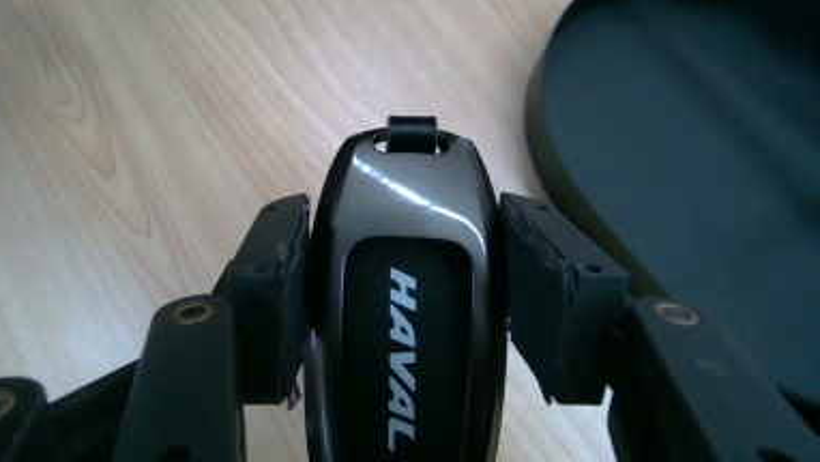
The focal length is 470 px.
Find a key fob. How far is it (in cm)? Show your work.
Location: (404, 364)
Endpoints: (310, 290), (503, 290)
Span in the image = 503 - 310 = 193 px
Real span ≈ 3.7 cm
Depth = focal length * real span / span in the image = 470 * 3.7 / 193 = 9.0 cm
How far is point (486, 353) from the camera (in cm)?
8.5
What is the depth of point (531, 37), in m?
0.240
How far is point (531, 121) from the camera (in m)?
0.219
